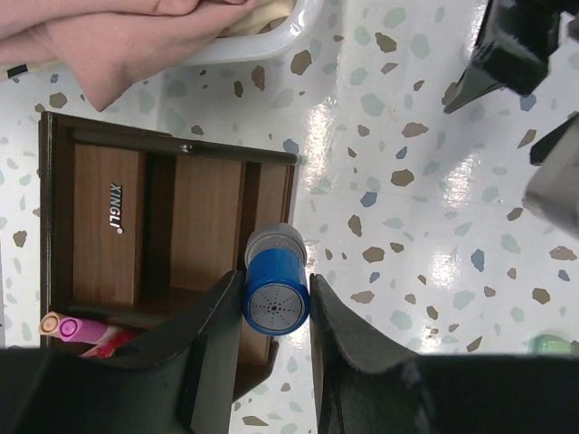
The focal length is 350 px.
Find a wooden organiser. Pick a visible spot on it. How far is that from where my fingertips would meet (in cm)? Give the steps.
Where the fingertips would meet: at (275, 278), depth ≈ 14.8 cm
Wooden organiser: at (139, 266), depth ≈ 20.8 cm
Forward = object depth − fingertip depth = 20.8 − 14.8 = 6.0 cm
Right of the fingertips ≈ -8.4 cm
Down from the fingertips ≈ 0.3 cm
Distance = √(forward² + right² + down²) = √(6.0² + (-8.4)² + 0.3²) = 10.3 cm
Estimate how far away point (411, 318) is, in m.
0.318
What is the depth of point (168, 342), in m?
0.075
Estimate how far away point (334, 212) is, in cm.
31.3
